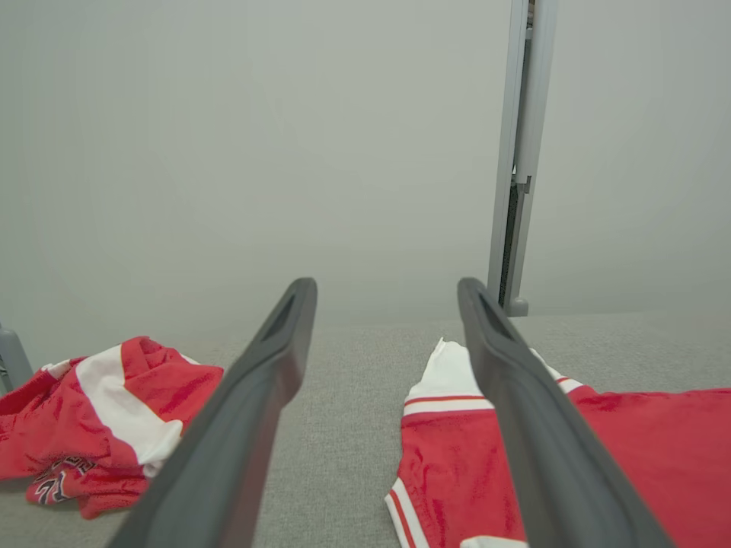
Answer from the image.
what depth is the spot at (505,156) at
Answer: 71.4 centimeters
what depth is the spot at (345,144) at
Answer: 71.7 centimeters
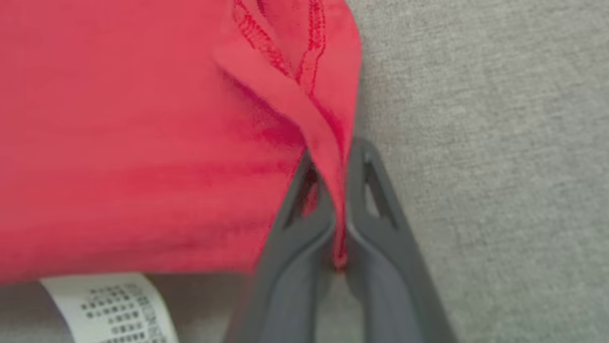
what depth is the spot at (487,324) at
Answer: 11.2 centimeters
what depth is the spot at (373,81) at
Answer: 16.1 centimeters
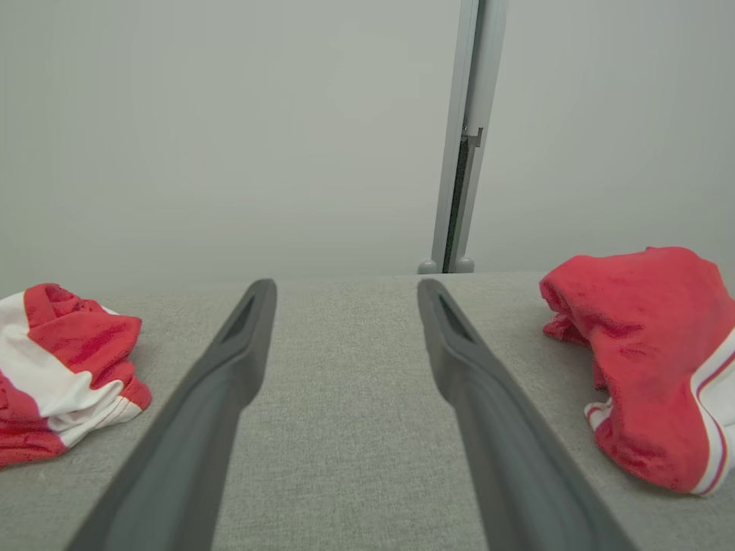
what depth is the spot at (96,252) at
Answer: 74.2 centimeters
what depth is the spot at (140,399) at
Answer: 25.2 centimeters
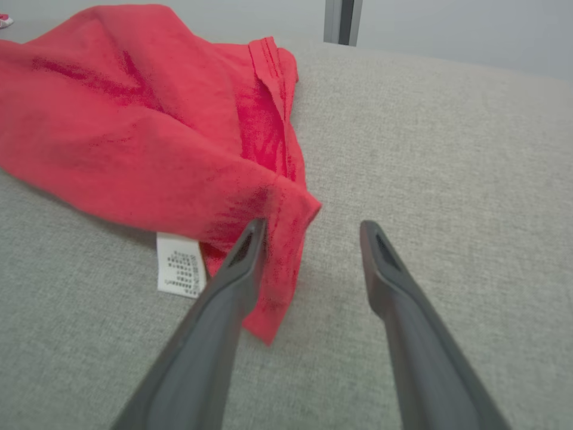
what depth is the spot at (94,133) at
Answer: 17.6 centimeters
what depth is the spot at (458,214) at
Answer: 15.6 centimeters
